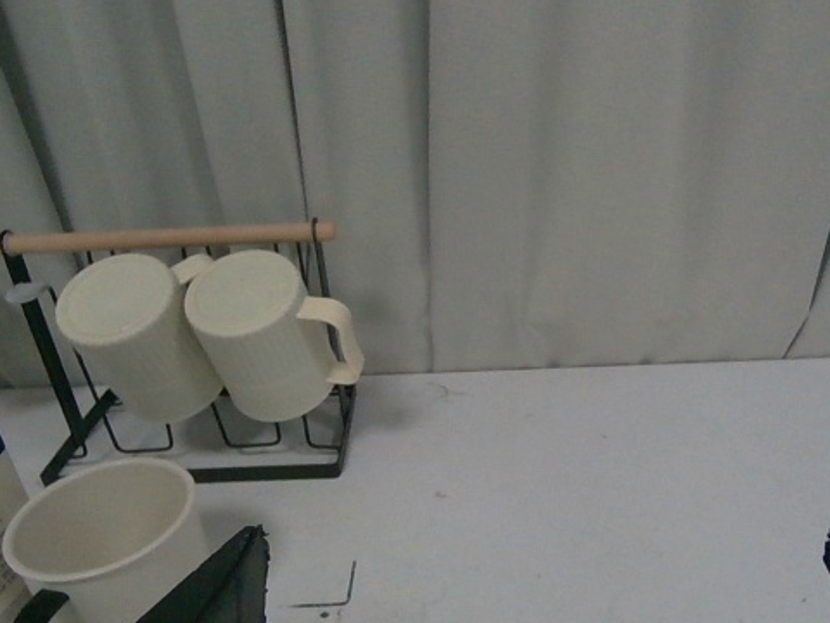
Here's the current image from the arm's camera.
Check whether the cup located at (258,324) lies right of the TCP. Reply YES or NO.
NO
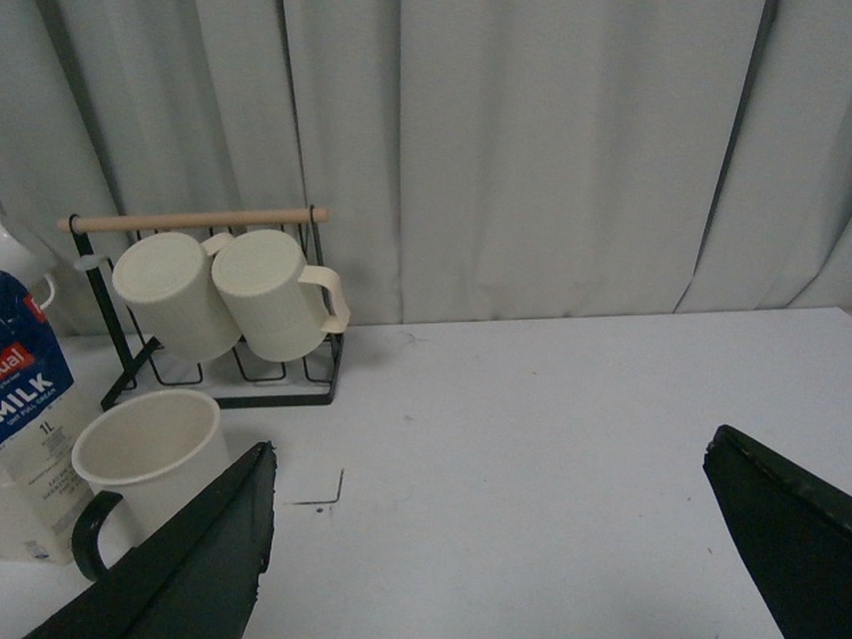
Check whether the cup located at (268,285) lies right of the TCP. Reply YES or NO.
NO
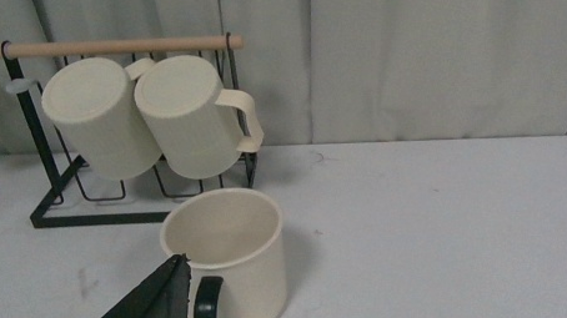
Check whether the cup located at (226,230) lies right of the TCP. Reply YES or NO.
NO
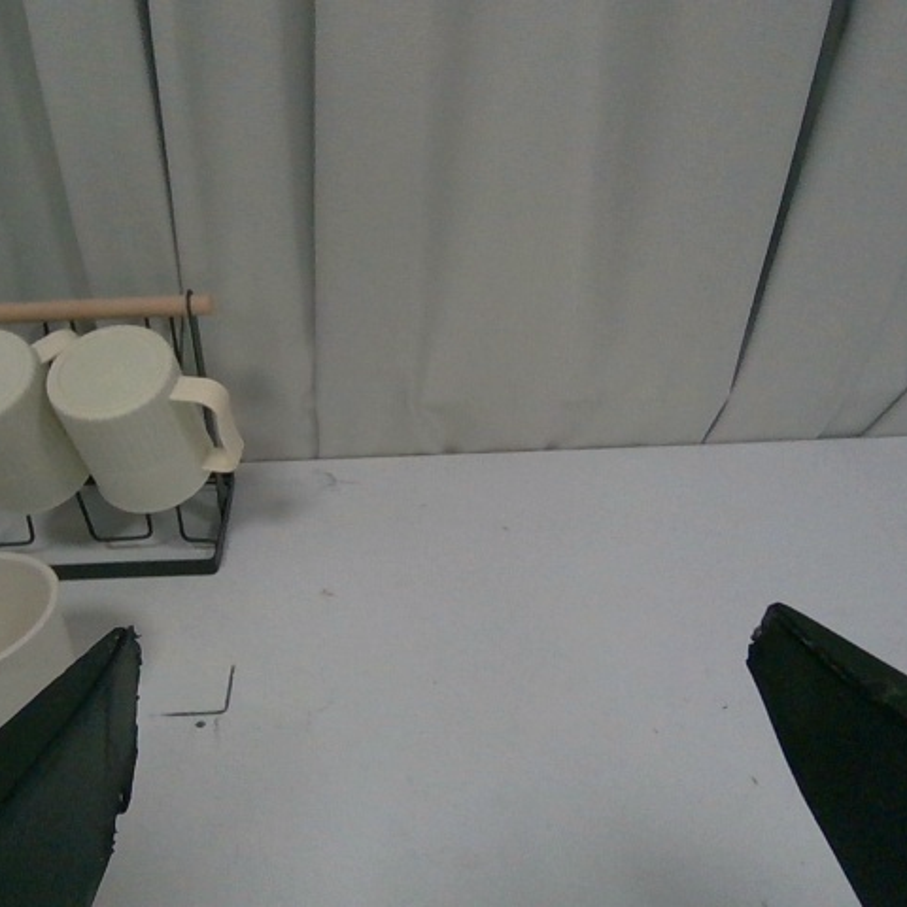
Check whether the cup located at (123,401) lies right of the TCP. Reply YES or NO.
NO
